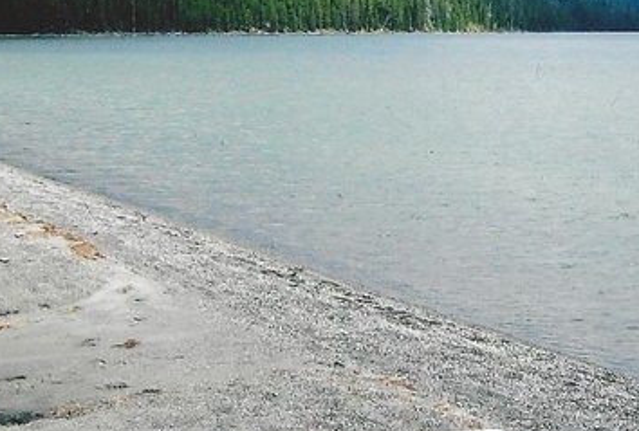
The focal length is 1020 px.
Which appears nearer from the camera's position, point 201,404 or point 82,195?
point 201,404

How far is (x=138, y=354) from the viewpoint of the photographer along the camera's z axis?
12307 millimetres

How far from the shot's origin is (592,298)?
60.8 ft

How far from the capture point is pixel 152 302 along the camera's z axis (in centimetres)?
1483

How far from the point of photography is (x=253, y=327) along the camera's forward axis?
1414 cm

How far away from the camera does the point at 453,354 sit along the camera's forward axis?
45.6ft

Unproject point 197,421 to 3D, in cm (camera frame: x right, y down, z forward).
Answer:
(-121, 201, 1008)

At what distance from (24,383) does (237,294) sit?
535 centimetres

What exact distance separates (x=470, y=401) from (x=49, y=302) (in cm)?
609

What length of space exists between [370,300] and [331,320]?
6.00 feet

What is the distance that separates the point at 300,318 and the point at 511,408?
4.08 m

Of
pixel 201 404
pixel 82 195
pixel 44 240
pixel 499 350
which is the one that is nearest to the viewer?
pixel 201 404

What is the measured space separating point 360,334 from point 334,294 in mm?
2474

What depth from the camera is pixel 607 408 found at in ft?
40.4

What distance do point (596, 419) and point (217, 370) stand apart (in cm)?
423

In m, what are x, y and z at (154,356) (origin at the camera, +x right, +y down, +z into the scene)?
(-2.00, 1.69, 12.27)

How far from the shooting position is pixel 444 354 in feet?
45.5

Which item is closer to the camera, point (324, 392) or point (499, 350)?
point (324, 392)

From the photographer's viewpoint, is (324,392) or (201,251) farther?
(201,251)

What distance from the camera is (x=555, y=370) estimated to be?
1377 cm

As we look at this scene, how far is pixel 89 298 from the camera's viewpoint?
48.3ft

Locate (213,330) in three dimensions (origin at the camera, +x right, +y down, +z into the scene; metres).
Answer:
(-1.42, 1.53, 13.59)

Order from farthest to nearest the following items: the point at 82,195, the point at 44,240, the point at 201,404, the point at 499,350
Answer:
1. the point at 82,195
2. the point at 44,240
3. the point at 499,350
4. the point at 201,404
